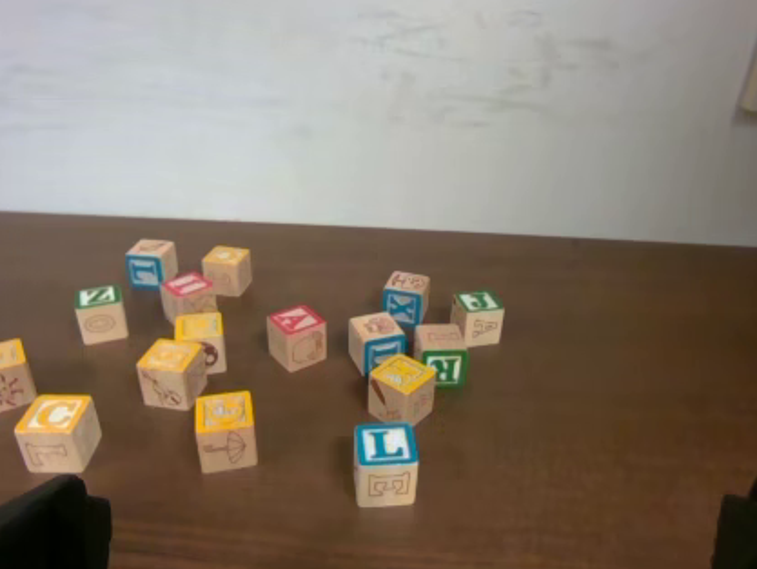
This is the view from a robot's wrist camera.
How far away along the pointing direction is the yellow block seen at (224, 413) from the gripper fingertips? Around 19.6 centimetres forward.
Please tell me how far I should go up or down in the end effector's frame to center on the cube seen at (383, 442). It's 12.6 centimetres down in the gripper's frame.
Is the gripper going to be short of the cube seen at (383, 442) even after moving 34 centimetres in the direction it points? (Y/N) N.
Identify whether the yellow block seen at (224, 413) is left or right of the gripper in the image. The yellow block seen at (224, 413)? left.
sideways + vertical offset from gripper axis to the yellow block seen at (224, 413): It's 8.8 centimetres left and 12.2 centimetres down.
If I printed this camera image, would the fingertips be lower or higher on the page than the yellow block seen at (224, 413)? The fingertips are lower in the camera image.
